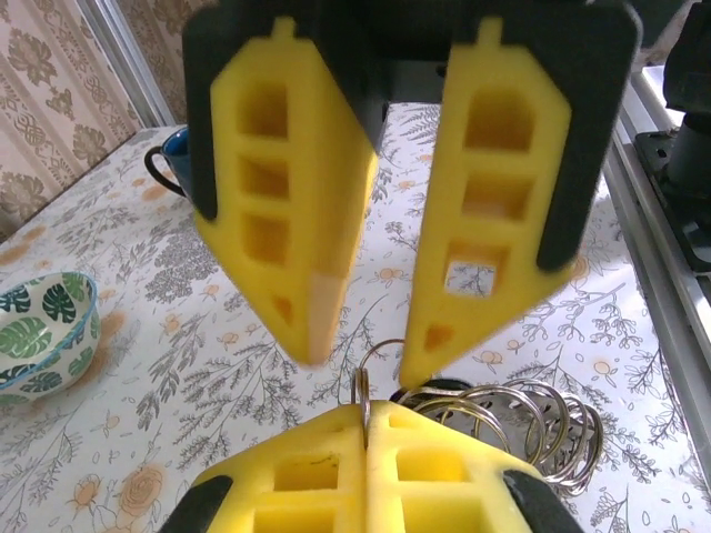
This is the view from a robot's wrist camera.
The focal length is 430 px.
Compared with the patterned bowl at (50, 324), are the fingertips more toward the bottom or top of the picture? Bottom.
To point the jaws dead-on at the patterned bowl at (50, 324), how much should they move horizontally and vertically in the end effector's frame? 274 mm to the left, 138 mm down.
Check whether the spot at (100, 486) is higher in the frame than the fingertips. No.
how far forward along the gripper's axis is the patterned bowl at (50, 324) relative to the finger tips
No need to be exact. 246 mm.
